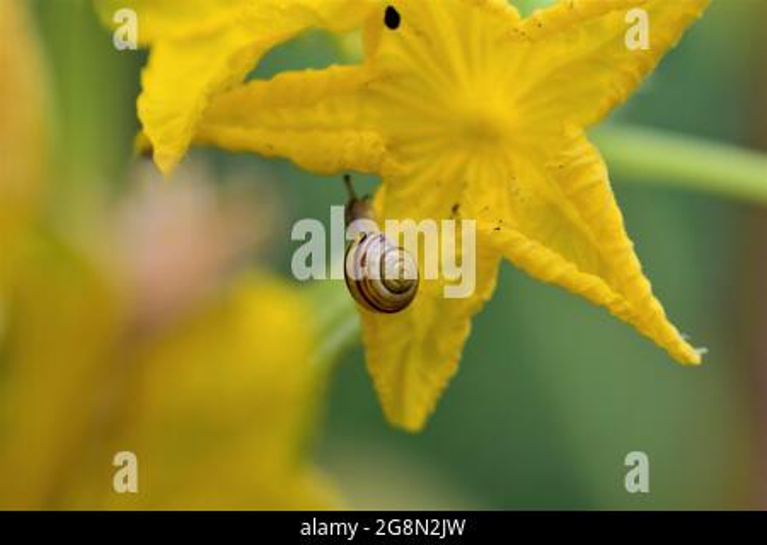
Planning a pinch grasp: is the flower petal @ (432, 315) narrower than the 3 cm finger gap? Write 1 for yes and 0 for no.
1
Before I do anything, I need to know how wide the snail shell @ (380, 273) is. Tell me briefly.
It measures about 1.2 cm.
Distance of the snail shell @ (380, 273) from the lens? Tell me briefly.
It's about 39.8 cm away.
Can you tell how far the flower petal @ (432, 315) is from the camera? Tell me briefly.
Roughly 41.6 cm from the viewpoint.
